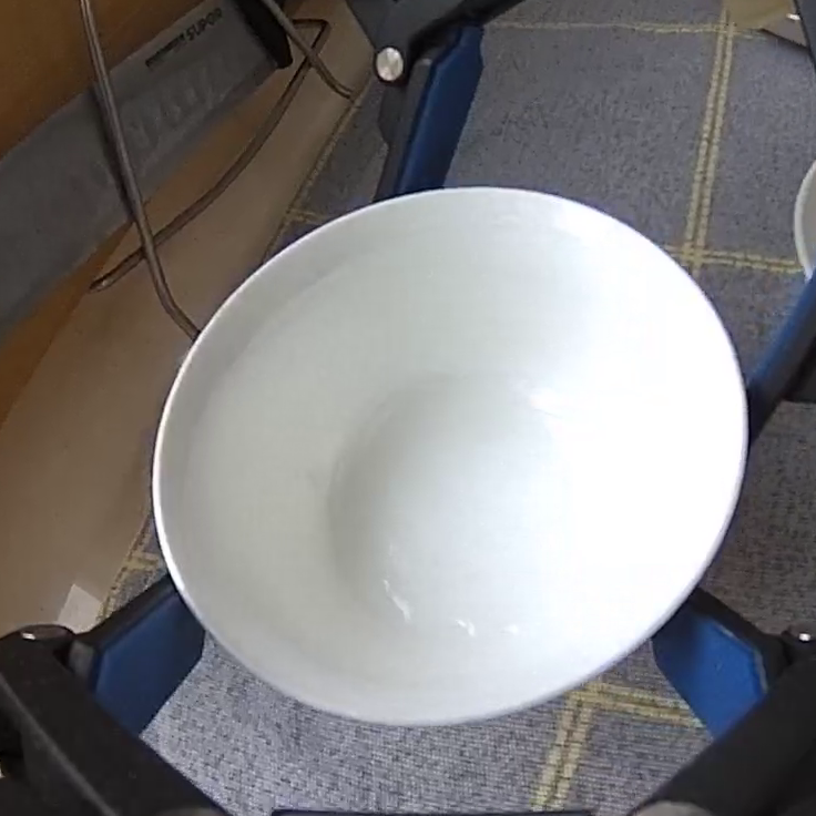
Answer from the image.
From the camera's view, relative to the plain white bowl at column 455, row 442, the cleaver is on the left.
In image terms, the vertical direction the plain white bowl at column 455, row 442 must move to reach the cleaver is up.
